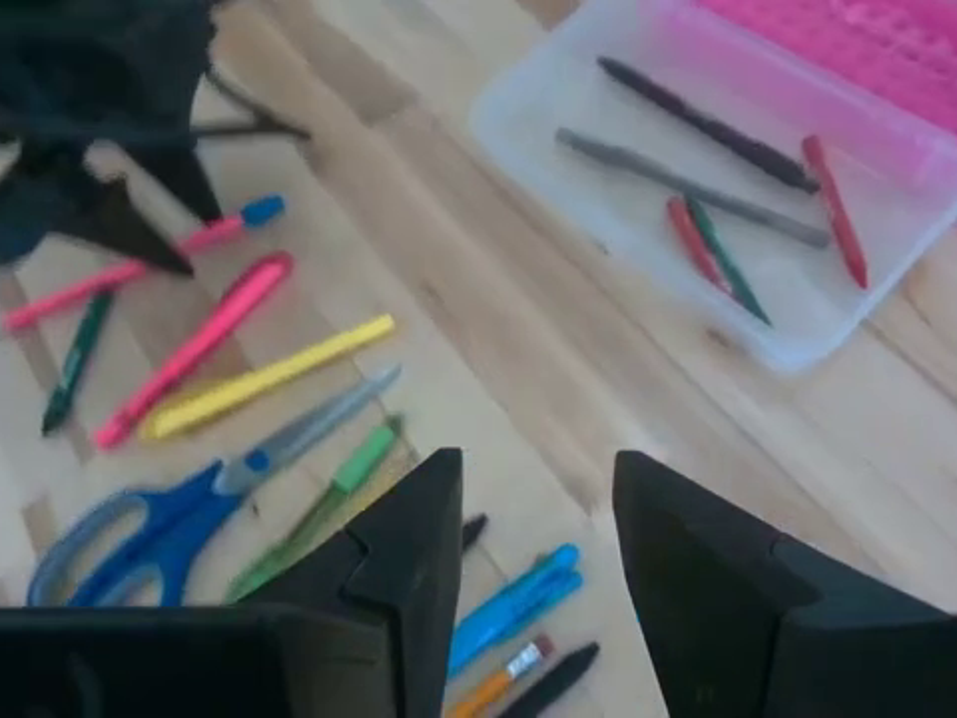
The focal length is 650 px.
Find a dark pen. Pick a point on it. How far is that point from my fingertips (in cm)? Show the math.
Where the fingertips would meet: at (541, 475), depth: about 10.9 cm
Dark pen: at (748, 148), depth: about 33.7 cm
Forward = object depth - fingertip depth = 33.7 - 10.9 = 22.8 cm
Right of the fingertips: about 13.0 cm
Down from the fingertips: about -13.1 cm
Straight-line distance = sqrt(forward^2 + right^2 + down^2) = sqrt(22.8^2 + 13.0^2 + (-13.1)^2) = 29.3 cm
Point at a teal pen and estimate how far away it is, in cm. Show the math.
Location: (98, 310)
Edge pixels: (48, 433), (104, 291)
Apparent span = sqrt((104 - 48)^2 + (433 - 291)^2) = 153 px
Actual span: about 8.3 cm
Depth = focal length * actual span / apparent span = 650 * 8.3 / 153 = 35.3 cm
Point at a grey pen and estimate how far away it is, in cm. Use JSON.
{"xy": [607, 152], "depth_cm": 35.6}
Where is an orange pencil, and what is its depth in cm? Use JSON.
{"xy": [497, 685], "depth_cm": 25.7}
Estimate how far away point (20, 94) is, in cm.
26.6
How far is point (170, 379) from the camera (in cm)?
33.5
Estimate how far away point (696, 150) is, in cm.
35.1
